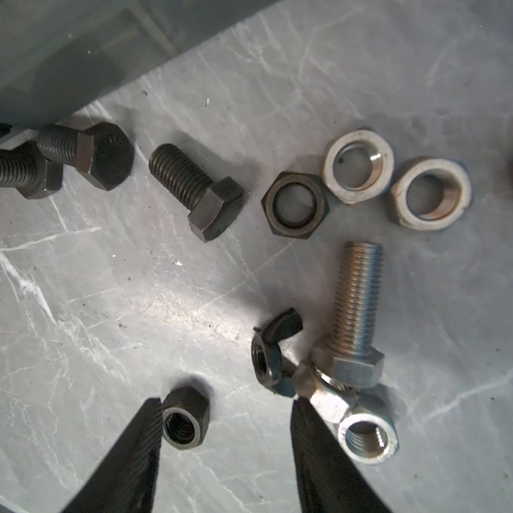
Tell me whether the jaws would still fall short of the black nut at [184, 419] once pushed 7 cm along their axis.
no
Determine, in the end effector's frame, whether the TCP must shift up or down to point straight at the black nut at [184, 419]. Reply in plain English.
For pointing at the black nut at [184, 419], the required vertical shift in the end effector's frame is down.
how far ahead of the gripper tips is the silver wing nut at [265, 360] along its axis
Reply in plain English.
Ignoring sideways offset, the silver wing nut at [265, 360] is ahead of the fingertips along the gripper's pointing direction by 1.3 in.
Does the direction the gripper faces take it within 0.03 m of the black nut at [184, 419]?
no
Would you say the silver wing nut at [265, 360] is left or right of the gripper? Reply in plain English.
In this image, the silver wing nut at [265, 360] sits on the gripper's right.
